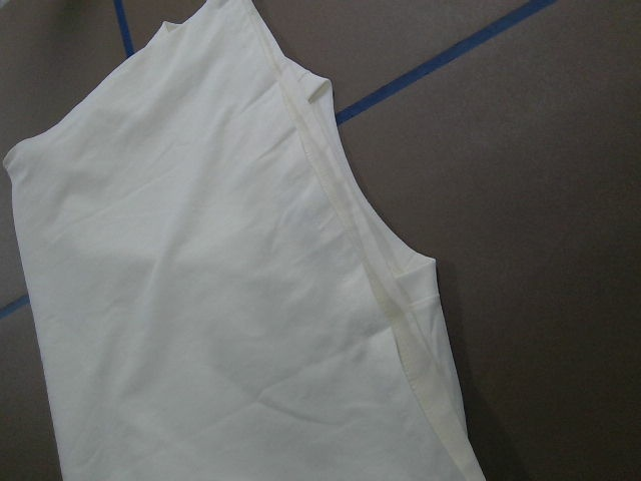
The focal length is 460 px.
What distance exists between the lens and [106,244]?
0.417 m

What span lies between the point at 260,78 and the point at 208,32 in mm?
86

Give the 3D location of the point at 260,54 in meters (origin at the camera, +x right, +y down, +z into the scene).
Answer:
(-0.052, -0.159, 0.398)

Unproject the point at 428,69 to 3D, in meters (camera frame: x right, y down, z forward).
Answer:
(0.076, -0.122, 0.332)

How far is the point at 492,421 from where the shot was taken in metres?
0.266

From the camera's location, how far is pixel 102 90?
18.46 inches

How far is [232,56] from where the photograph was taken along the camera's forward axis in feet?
1.347

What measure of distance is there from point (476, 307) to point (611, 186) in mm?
104

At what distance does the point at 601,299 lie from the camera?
25.9 cm

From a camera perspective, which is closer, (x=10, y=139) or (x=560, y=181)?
(x=560, y=181)

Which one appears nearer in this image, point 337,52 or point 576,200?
point 576,200

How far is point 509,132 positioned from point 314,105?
14.6 centimetres

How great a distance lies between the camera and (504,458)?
260 millimetres

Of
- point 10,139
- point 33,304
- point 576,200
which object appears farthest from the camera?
point 10,139

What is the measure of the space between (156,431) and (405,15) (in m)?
0.365

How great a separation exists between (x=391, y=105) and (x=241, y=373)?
0.222 m

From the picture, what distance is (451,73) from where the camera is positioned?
0.325 metres

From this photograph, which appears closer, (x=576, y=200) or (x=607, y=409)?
(x=607, y=409)

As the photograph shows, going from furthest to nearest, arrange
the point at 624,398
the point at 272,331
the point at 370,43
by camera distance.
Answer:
the point at 370,43 → the point at 272,331 → the point at 624,398

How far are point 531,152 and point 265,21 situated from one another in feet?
0.830

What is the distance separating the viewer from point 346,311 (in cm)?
31.2

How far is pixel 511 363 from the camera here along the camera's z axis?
269 millimetres

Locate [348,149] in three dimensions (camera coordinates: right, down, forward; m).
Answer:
(0.020, -0.067, 0.345)
